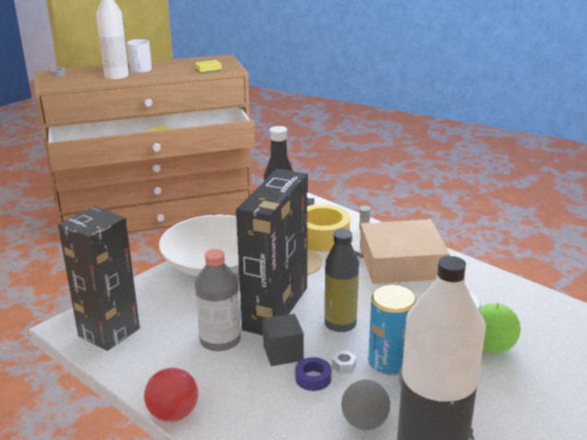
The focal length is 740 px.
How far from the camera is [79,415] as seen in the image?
6.822 feet

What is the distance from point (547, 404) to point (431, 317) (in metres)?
0.36

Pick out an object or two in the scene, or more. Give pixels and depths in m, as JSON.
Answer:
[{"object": "can", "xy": [388, 328], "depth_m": 1.064}, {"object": "bottle", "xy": [217, 303], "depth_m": 1.119}, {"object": "box", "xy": [402, 250], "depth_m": 1.323}]

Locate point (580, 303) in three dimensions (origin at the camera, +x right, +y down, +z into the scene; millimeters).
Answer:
(491, 144, 1267)

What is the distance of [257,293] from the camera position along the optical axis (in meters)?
1.16

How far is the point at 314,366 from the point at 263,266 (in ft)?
0.55

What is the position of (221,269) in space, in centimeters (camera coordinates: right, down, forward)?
(-10.8, 7.5, 111.5)

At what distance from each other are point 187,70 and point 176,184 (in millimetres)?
447

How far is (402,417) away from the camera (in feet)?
2.92

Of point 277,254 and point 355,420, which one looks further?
point 277,254

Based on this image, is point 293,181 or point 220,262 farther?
point 293,181

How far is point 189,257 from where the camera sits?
140.2 centimetres

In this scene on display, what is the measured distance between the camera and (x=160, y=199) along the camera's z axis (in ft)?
9.67

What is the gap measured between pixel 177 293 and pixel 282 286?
220mm

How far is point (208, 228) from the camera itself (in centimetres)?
145.1

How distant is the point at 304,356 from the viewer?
1.15 m

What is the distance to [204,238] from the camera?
4.732ft
